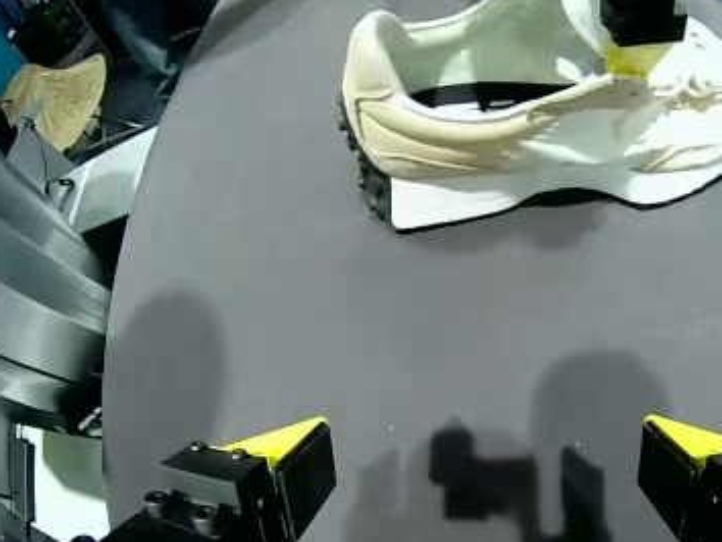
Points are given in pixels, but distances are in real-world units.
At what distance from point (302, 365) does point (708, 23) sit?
0.452 meters

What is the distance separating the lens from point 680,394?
0.572 ft

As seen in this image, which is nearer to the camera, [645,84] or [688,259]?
[645,84]

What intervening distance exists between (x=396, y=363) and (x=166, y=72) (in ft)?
4.099

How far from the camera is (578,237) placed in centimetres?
22.8

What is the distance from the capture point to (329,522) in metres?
0.216

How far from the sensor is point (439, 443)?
0.700 feet

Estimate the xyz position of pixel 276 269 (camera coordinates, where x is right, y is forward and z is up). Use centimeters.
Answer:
(-5.8, 29.2, 0.1)

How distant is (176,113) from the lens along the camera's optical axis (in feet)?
1.388

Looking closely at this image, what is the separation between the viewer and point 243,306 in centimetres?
28.9

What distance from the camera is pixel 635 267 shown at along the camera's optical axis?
20.9cm

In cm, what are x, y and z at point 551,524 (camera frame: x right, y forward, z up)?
(8.7, 17.6, -13.1)

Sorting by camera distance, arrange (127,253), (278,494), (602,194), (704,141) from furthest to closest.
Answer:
(127,253), (602,194), (704,141), (278,494)

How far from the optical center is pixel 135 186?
0.777 m

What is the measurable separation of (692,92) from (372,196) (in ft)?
0.673

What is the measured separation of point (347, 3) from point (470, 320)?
371mm

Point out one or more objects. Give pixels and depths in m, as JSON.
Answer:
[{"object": "sneaker", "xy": [539, 139], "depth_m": 0.187}]

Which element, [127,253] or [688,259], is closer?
[688,259]
